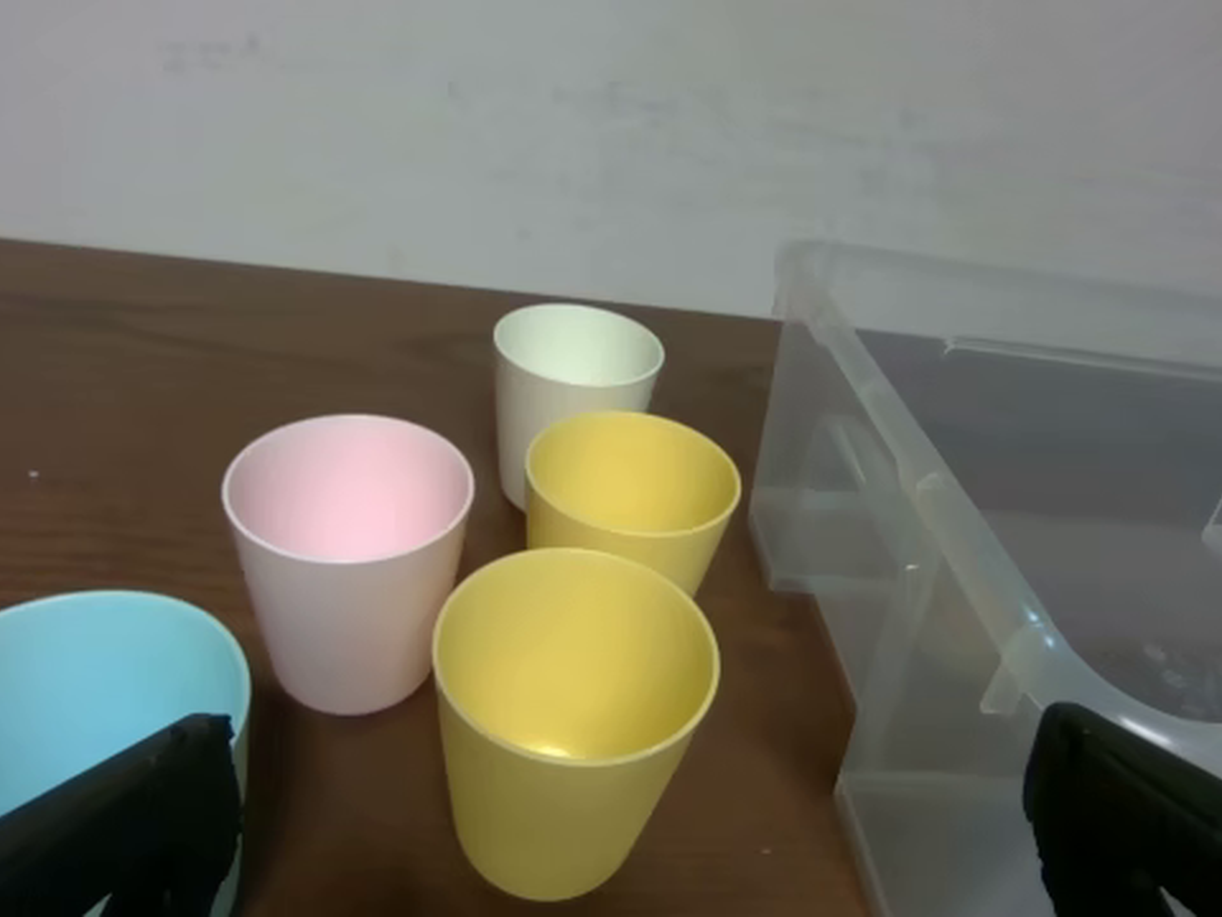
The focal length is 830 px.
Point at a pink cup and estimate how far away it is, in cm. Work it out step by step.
Location: (347, 492)
Edge pixels: (326, 418), (409, 694)
Apparent size = sqrt((409 - 326)**2 + (694 - 418)**2) = 288 px
Physical size ~ 9.8 cm
Distance from the camera = focal length * physical size / apparent size = 830 * 9.8 / 288 = 28.2 cm
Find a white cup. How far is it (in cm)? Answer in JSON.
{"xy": [579, 355], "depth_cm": 39.0}
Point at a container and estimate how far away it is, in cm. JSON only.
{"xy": [1088, 482], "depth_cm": 44.6}
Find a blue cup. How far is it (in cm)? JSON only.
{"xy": [64, 676], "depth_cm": 20.8}
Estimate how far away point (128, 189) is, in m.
0.536
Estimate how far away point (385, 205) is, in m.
0.557
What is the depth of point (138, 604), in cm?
20.7
